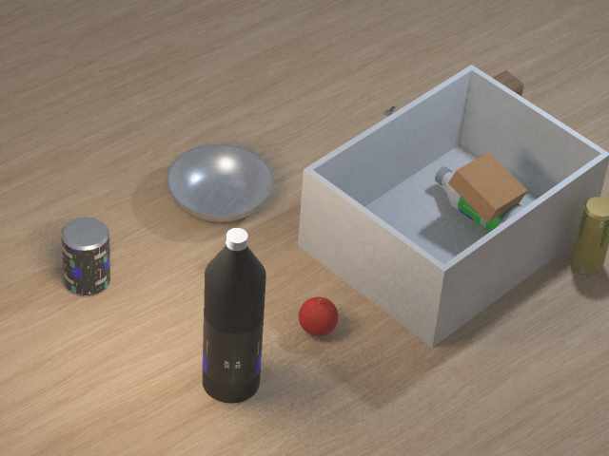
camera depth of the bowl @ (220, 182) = 3.02 m.
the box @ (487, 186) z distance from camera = 2.89 m.
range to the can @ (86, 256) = 2.76 m.
